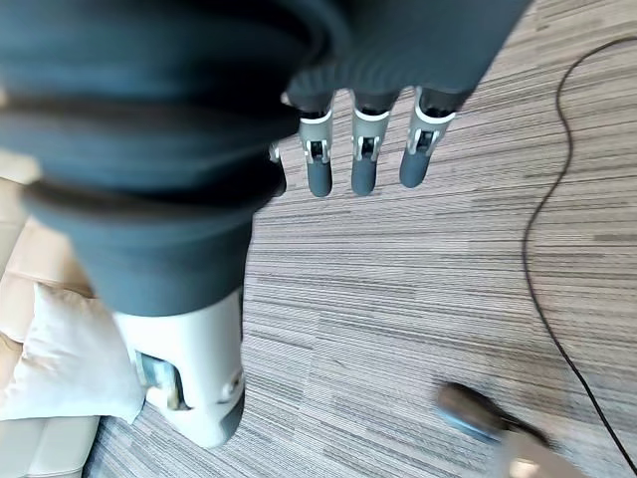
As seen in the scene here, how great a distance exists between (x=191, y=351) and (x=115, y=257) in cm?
2.3

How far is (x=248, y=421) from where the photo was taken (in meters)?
0.820

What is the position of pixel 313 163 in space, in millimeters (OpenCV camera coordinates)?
(4, -45, 155)

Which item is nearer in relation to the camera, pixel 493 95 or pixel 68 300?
pixel 493 95

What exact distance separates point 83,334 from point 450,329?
1.013 m

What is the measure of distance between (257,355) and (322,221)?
0.410 meters

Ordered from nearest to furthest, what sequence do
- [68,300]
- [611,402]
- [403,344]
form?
[611,402] → [403,344] → [68,300]

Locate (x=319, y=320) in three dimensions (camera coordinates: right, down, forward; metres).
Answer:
(0.040, 0.163, 0.780)

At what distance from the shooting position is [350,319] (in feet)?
2.399

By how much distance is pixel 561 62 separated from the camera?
2.015 ft

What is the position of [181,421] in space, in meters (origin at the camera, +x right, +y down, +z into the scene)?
(-0.030, 0.040, 0.076)

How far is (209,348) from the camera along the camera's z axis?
63 mm

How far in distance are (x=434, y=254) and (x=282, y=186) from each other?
0.649 m

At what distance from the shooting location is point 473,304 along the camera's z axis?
1.931ft

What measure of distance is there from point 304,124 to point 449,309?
0.594 metres

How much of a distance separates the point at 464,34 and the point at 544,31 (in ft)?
2.849

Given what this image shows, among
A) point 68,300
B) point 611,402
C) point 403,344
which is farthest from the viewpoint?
point 68,300

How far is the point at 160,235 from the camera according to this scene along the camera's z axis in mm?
46

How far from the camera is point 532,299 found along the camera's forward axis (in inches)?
21.15

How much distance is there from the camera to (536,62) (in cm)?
64.4

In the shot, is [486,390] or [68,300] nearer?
[486,390]

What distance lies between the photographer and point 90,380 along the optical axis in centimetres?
95.4
